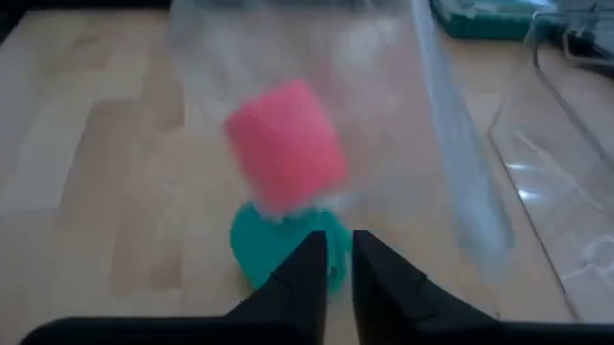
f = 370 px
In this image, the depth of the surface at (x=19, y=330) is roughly 19.0 centimeters.
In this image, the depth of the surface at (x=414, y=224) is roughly 27.0 centimeters.
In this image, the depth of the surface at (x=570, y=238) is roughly 27.5 centimeters.
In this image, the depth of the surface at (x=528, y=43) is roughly 53.4 centimeters.
